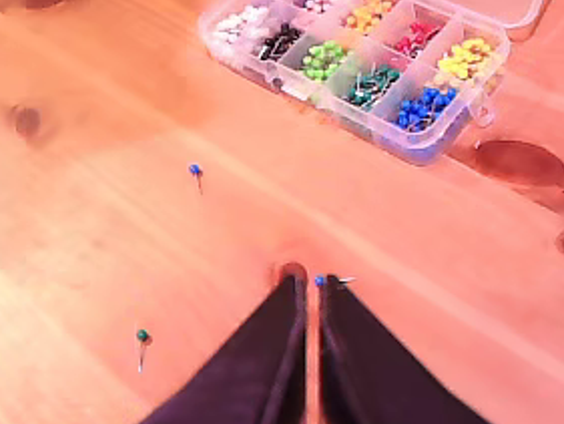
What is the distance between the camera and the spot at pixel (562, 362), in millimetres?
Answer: Estimated at 295 millimetres.
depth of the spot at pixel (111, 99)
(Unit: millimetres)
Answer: Around 409 millimetres.
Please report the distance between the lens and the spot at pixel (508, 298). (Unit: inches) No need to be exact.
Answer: I'd say 12 inches.
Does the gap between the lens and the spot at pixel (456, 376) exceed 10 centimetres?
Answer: Yes.
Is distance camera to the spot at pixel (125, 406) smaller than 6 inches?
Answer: No.
